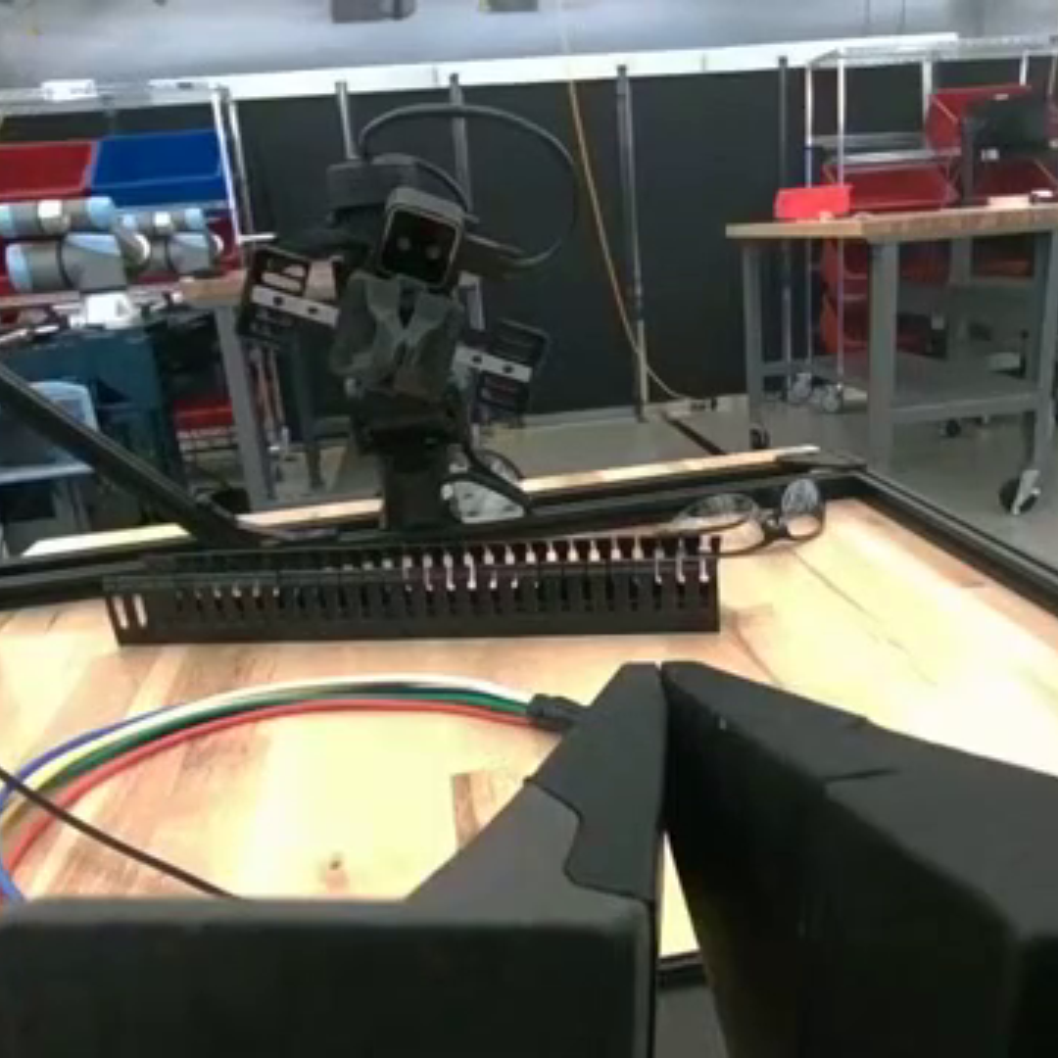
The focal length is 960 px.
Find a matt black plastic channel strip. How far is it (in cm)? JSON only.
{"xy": [603, 586], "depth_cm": 58.7}
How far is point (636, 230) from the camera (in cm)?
472.3
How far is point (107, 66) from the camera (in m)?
4.504
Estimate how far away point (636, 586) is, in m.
0.583
